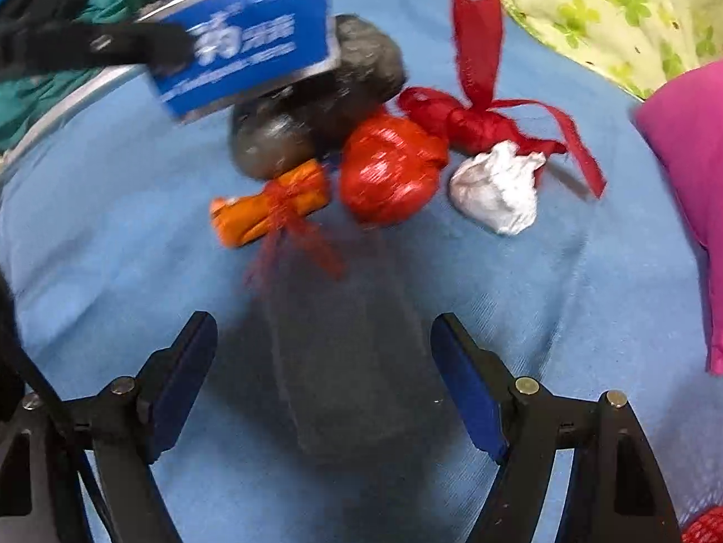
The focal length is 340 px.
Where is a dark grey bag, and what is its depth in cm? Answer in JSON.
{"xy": [316, 108], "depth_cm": 17.4}
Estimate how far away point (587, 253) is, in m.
0.164
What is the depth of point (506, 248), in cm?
17.3
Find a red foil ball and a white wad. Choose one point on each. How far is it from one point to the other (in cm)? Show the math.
Red foil ball: at (391, 170), depth ≈ 17.6 cm
White wad: at (497, 192), depth ≈ 15.9 cm
Gap in the image plane ≈ 5.5 cm
Depth gap = 17.6 - 15.9 = 1.7 cm
Total distance = √(gap in the image plane² + depth gap²) = √(5.5² + 1.7²) = 5.8 cm
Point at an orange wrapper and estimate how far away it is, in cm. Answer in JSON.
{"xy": [271, 203], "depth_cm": 18.9}
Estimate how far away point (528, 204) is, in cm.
16.3
